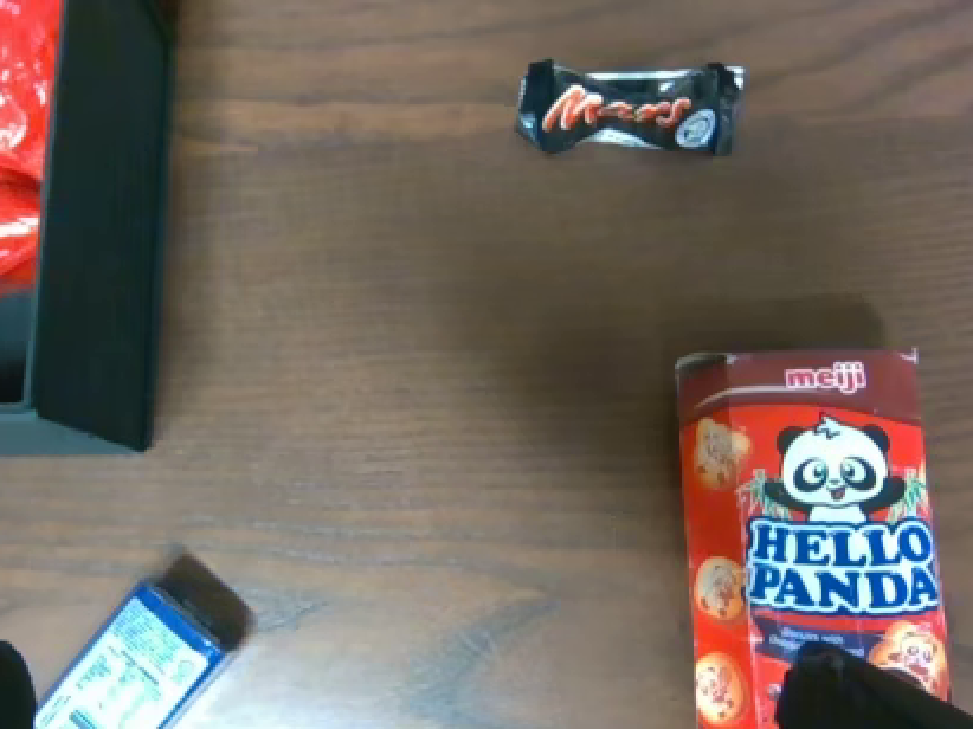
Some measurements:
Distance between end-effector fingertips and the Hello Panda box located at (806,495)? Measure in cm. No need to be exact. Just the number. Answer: 18
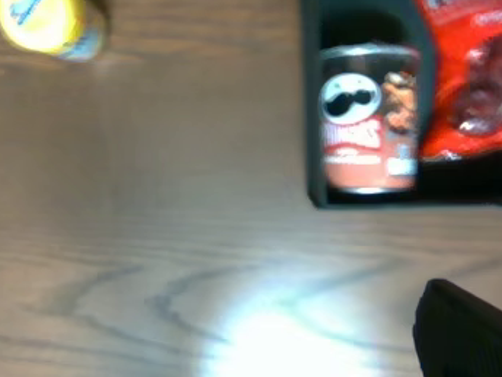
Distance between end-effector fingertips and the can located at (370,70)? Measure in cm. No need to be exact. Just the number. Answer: 28
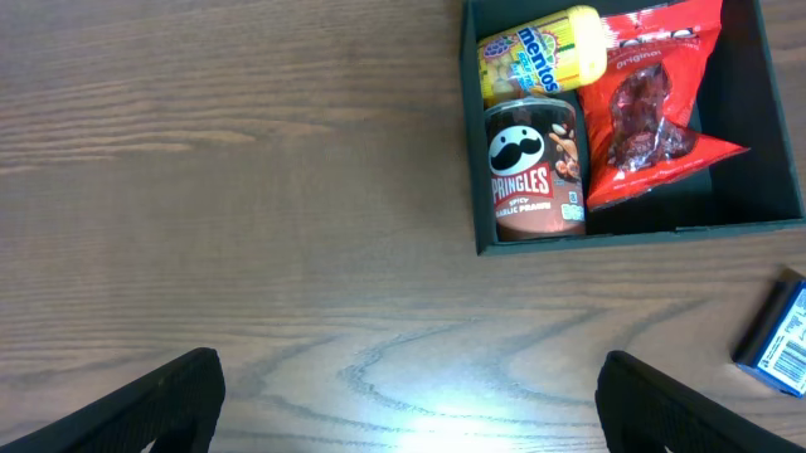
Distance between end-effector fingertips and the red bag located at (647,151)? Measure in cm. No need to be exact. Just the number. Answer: 28
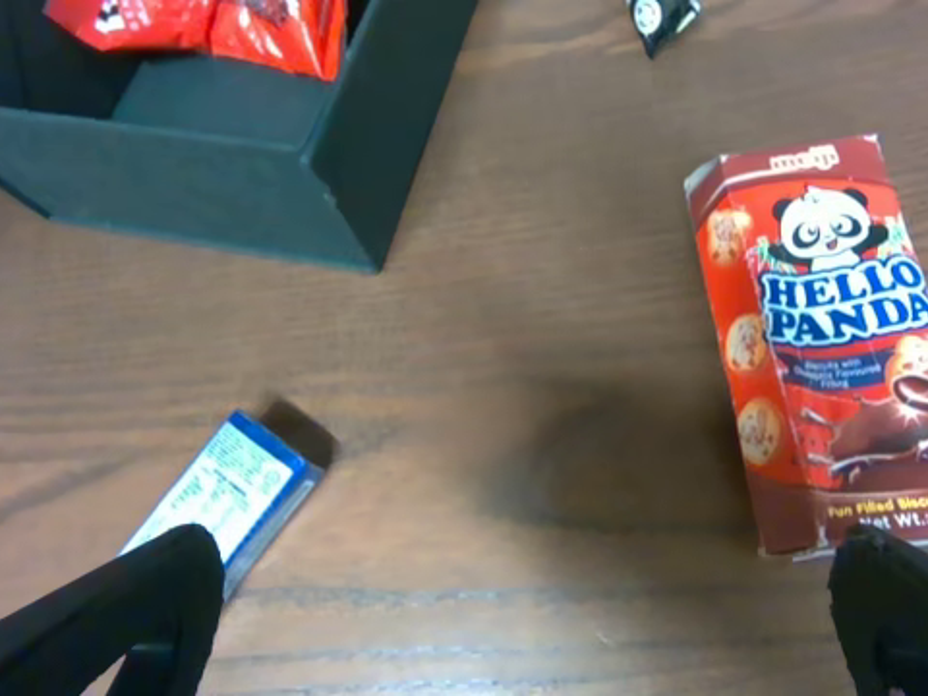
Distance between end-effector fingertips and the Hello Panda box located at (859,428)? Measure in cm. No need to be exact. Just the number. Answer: 14
